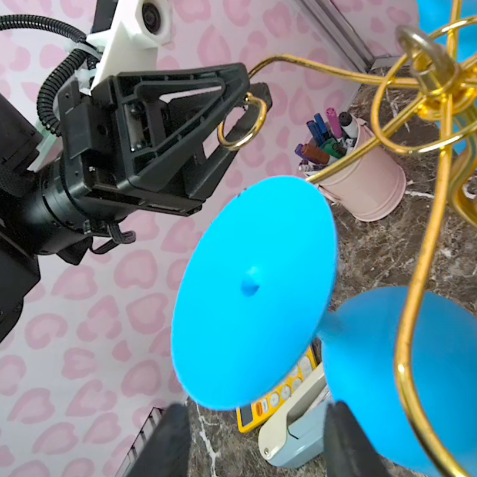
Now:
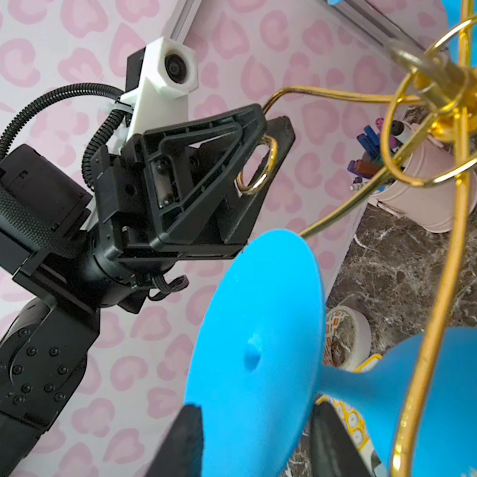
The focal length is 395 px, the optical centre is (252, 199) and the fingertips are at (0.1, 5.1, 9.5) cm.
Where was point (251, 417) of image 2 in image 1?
[246, 339]
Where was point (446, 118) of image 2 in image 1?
[432, 102]
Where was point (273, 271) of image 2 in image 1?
[280, 210]
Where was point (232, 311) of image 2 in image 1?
[230, 245]
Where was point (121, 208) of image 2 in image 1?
[93, 146]
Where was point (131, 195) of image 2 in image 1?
[102, 135]
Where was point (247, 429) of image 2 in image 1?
[241, 350]
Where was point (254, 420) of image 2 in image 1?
[249, 342]
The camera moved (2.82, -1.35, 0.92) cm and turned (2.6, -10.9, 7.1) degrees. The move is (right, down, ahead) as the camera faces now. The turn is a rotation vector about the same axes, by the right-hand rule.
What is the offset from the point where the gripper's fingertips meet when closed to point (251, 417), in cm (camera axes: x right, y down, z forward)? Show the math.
Same point in image 1: (246, 339)
Lens distortion: small
Corrected for the turn = (246, 339) rotated by (-2.6, 10.9, -7.1) degrees = (342, 357)
Disparity in x = 342 - 251 = 91 px
Pixels from centre = 342 - 252 = 90 px
Depth = (focal length * move right - pixels from centre * move ahead) / disparity = (395 * 2.82 - 90 * 0.92) / 91 = (1113.9 - 82.8) / 91 = 1031.1 / 91 = 11.3 cm
Right of the camera: about 0.0 cm
Down from the camera: about 5.8 cm
Offset = (right, down, depth) - fingertips = (0.0, 5.8, 11.3) - (0.1, 5.1, 9.5) = (-0.1, 0.7, 1.8) cm
Is that point where the fingertips would close? maybe
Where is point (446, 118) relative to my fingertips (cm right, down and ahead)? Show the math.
Same point in image 1: (432, 102)
Lens distortion: small
Corrected for the turn = (432, 102) rotated by (-2.6, 10.9, -7.1) degrees = (515, 83)
Disparity in x = 515 - 446 = 69 px
Pixels from centre = 515 - 252 = 263 px
Depth = (focal length * move right - pixels from centre * move ahead) / disparity = (395 * 2.82 - 263 * 0.92) / 69 = (1113.9 - 241.96) / 69 = 871.94 / 69 = 12.6 cm
Right of the camera: about 6.2 cm
Down from the camera: about -2.4 cm
Offset = (right, down, depth) - fingertips = (6.2, -2.4, 12.6) - (0.1, 5.1, 9.5) = (6.1, -7.5, 3.1) cm
Is that point where the fingertips would close? no
